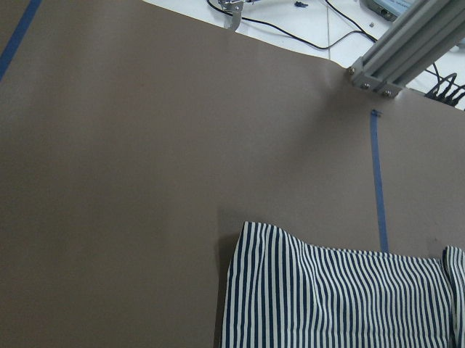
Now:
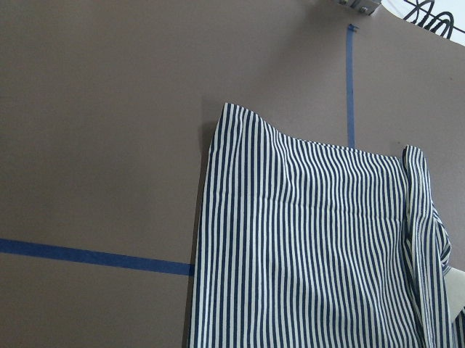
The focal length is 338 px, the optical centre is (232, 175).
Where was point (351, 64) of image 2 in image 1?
[377, 154]
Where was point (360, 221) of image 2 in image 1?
[402, 343]
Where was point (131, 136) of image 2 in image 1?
[141, 265]
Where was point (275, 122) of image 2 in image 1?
[299, 229]
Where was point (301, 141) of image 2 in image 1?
[329, 250]
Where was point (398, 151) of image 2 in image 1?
[437, 251]
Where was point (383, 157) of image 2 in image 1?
[422, 261]
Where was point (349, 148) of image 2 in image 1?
[383, 254]
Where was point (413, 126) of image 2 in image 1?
[450, 218]
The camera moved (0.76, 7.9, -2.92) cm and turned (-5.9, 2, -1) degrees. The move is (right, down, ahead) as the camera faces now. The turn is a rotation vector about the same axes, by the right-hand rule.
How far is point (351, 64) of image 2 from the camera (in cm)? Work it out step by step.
In image 1: (377, 154)
Lens distortion: small
With the camera's turn undone = (377, 154) rotated by (5.9, -2, 1) degrees = (365, 122)
Shift in y = 122 - 64 = 58 px
Pixels from centre = 122 - 175 = -53 px
Depth = (focal length × move down - pixels from centre × move ahead) / shift = (338 × 7.9 - (-53) × (-2.92)) / 58 = (2670.2 - 154.76) / 58 = 2515.44 / 58 = 43.4 cm
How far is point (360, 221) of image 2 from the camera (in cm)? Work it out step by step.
In image 1: (402, 343)
Lens distortion: small
With the camera's turn undone = (402, 343) rotated by (5.9, -2, 1) degrees = (378, 302)
Shift in y = 302 - 221 = 81 px
Pixels from centre = 302 - 175 = 127 px
Depth = (focal length × move down - pixels from centre × move ahead) / shift = (338 × 7.9 - 127 × (-2.92)) / 81 = (2670.2 - (-370.84)) / 81 = 3041.04 / 81 = 37.5 cm
